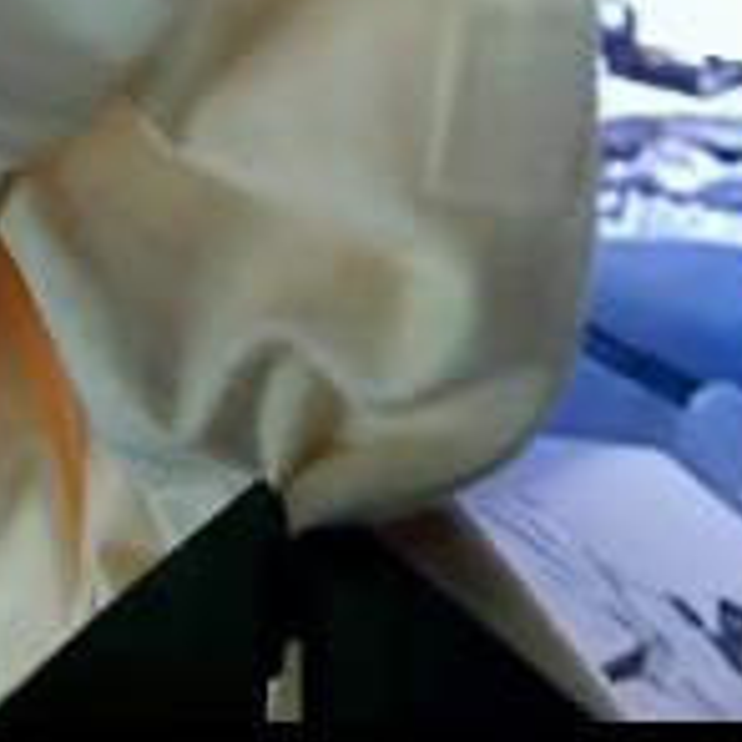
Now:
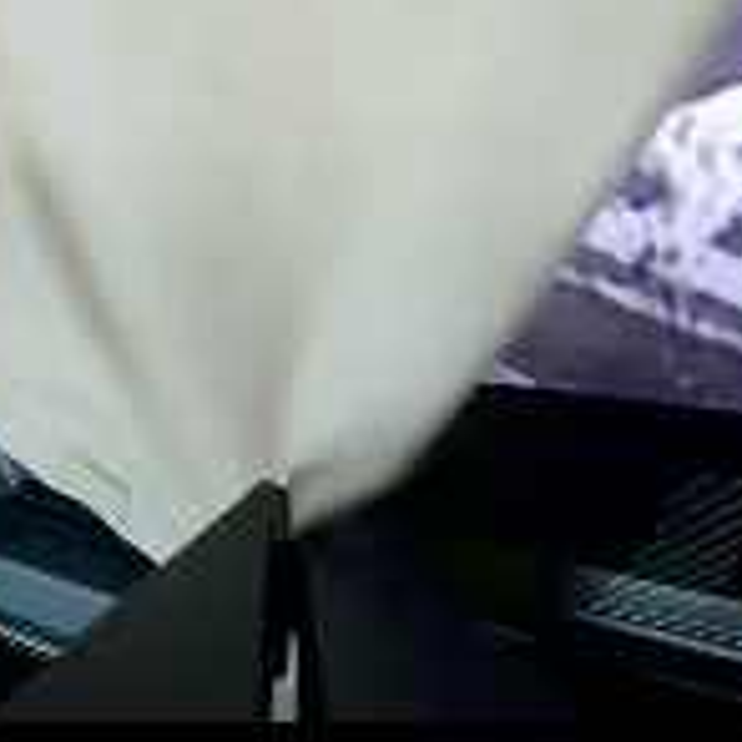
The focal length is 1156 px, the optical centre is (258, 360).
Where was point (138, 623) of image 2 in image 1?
on the gripper
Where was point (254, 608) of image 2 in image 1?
on the gripper
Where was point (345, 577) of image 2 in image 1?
on the gripper
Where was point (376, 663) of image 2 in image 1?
on the gripper
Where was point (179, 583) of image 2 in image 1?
on the gripper
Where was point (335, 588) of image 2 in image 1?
on the gripper
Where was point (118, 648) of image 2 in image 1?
on the gripper
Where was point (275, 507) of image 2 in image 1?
on the gripper
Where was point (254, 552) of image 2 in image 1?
on the gripper
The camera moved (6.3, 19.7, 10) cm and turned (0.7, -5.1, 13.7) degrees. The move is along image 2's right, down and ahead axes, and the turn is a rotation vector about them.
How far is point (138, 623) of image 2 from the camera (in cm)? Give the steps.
Match in image 1: it moves with the camera, so can't triangulate
Depth by eye ≈ 12.0 cm
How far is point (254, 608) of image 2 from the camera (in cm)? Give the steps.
Match in image 1: it moves with the camera, so can't triangulate
Depth by eye ≈ 13.4 cm
